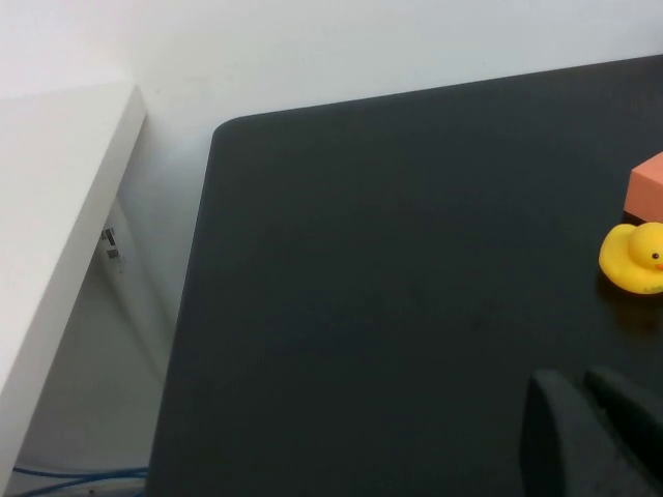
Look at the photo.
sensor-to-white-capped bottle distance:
not in the image
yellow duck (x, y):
x=634, y=259
